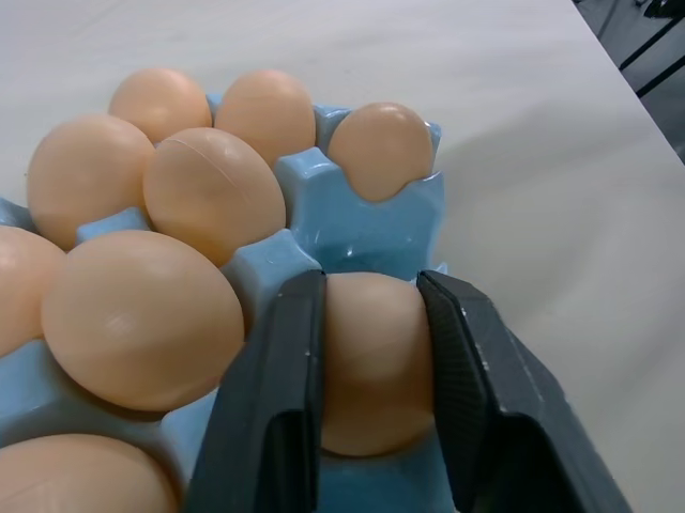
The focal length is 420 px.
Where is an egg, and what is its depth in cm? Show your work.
Pixel: (143, 317)
Opposite edges: (95, 393), (189, 246)
Size in pixels = √((189 − 95)² + (393 − 246)²) = 174 px
Real size ≈ 3.4 cm
Depth = focal length × real size ÷ size in pixels = 420 × 3.4 ÷ 174 = 8.2 cm
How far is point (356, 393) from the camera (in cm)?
7.6
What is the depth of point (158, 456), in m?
0.077
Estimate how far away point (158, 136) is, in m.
0.132
